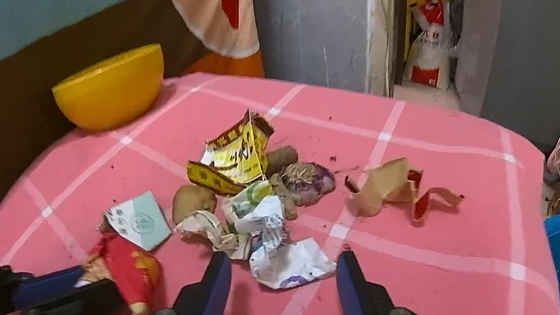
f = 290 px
The white paper near <294, 264> — how long is it?
A. 1.5 inches
B. 2.8 inches
Answer:
A
Between the white paper near <294, 264> and the yellow bowl near <110, 93>, which is further from where the shot was taken?
A. the white paper
B. the yellow bowl
Answer:
B
From this photo, how wide is the white paper near <294, 264>?
Answer:
0.8 inches
Say how far the yellow bowl near <110, 93> is from the white paper near <294, 264>.
A. 18.5 inches
B. 9.2 inches
Answer:
B
